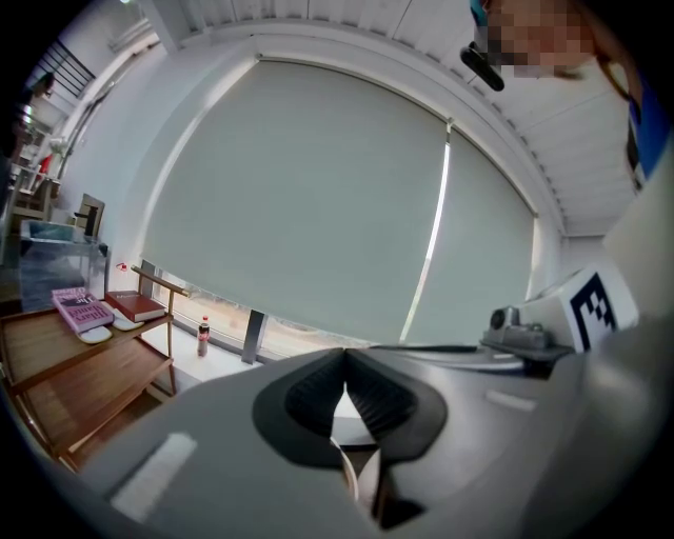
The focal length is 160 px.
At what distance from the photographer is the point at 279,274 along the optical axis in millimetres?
750

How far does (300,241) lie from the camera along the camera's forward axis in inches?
30.02

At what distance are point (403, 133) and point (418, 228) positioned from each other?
69.3 centimetres

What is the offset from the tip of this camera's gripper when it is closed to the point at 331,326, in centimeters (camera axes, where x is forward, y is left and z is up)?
(69.6, 6.6, -25.4)

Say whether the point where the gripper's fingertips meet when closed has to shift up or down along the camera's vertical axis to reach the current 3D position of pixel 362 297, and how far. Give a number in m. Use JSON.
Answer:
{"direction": "down", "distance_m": 0.100}

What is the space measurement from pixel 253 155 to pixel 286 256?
0.61m

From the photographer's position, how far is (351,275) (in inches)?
32.12

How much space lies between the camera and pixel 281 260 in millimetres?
749

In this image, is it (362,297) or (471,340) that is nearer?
(362,297)

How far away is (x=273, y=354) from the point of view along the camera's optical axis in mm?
886

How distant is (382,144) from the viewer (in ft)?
2.70

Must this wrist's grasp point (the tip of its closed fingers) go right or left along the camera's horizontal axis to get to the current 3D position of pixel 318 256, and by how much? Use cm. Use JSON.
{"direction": "left", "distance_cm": 12.6}

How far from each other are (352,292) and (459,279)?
77.9cm

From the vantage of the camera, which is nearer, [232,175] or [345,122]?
[232,175]

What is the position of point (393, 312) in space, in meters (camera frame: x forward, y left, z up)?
(0.870, -0.293, -0.250)

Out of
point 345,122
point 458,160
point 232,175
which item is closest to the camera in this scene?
point 232,175

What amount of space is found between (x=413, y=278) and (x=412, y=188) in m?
0.55

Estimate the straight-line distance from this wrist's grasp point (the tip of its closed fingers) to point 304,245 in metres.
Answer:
0.70

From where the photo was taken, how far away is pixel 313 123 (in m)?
0.74

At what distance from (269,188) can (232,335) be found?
0.96m

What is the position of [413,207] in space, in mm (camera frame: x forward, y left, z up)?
(871, -426, 366)

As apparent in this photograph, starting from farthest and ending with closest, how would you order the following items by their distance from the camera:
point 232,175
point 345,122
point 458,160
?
1. point 458,160
2. point 345,122
3. point 232,175

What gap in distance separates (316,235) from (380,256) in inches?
14.08

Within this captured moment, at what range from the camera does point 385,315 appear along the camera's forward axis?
2.827 ft

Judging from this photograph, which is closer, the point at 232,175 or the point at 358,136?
the point at 232,175

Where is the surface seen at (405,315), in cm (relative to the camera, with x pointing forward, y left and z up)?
(88.7, -37.9, -27.8)

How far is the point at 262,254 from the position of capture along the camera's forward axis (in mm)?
731
